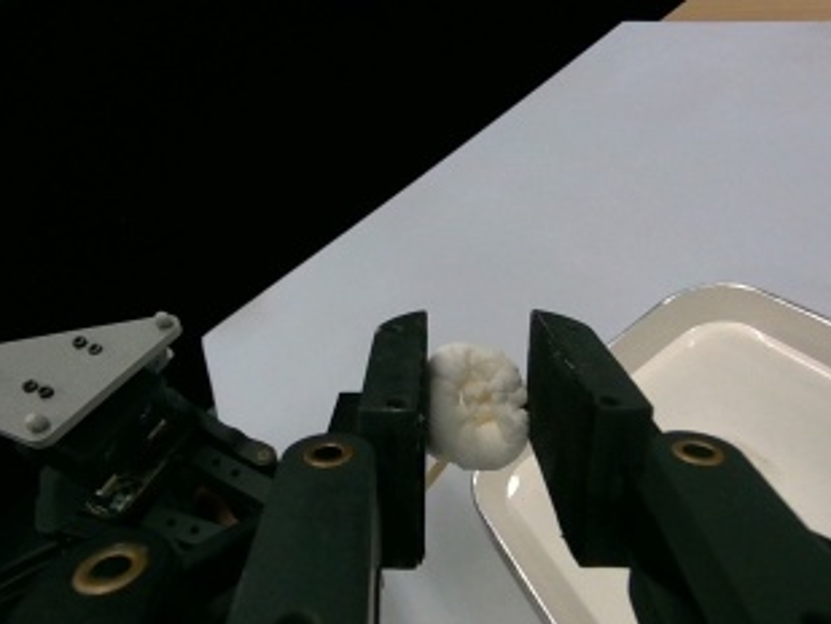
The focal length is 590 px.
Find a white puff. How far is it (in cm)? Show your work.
Pixel: (480, 418)
Opposite edges: (477, 348), (477, 469)
Size in the image = 469 - 348 = 121 px
Real size ≈ 2.0 cm
Distance = focal length · real size / size in the image = 590 · 2.0 / 121 = 9.8 cm
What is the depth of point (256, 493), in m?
0.23
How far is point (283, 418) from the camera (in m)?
0.39
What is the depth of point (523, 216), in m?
0.41
